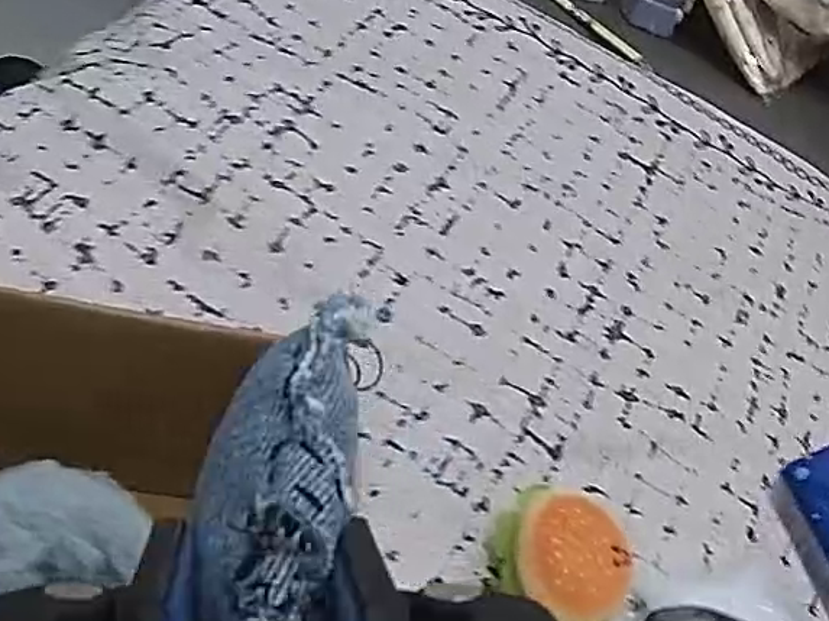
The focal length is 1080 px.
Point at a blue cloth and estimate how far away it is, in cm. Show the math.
Position in the image: (281, 498)
Opposite edges: (197, 484), (352, 513)
Size in pixels = sqrt((352 - 197)**2 + (513 - 484)**2) = 158 px
True size ~ 2.1 cm
Distance from the camera = focal length * true size / size in pixels = 1080 * 2.1 / 158 = 14.4 cm
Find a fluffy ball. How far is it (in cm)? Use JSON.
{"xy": [25, 539], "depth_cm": 29.2}
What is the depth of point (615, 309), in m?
0.538
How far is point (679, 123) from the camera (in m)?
0.676
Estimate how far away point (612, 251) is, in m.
0.568
